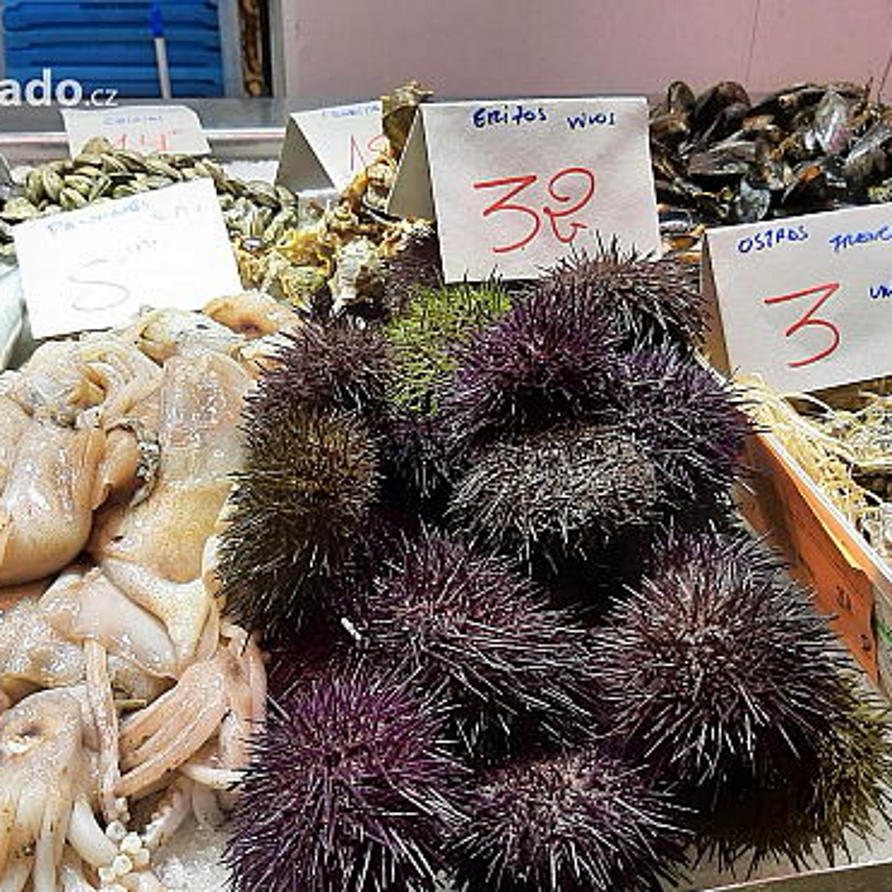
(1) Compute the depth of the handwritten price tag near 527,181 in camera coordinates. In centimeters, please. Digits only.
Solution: 78.2
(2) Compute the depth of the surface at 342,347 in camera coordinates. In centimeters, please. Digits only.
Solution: 64.8
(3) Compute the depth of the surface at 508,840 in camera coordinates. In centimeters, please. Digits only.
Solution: 56.6
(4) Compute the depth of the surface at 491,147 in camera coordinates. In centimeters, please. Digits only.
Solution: 77.6
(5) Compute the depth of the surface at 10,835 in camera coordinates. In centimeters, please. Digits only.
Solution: 62.0
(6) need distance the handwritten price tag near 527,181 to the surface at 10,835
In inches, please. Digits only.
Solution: 16.4
